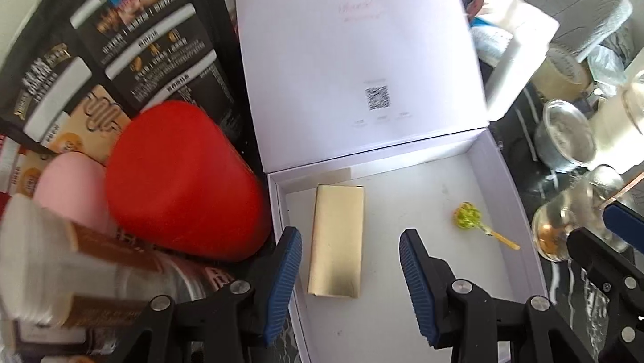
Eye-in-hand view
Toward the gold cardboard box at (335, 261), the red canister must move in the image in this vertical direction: down.
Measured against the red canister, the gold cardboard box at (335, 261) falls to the right in the image.
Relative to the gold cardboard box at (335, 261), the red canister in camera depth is closer.
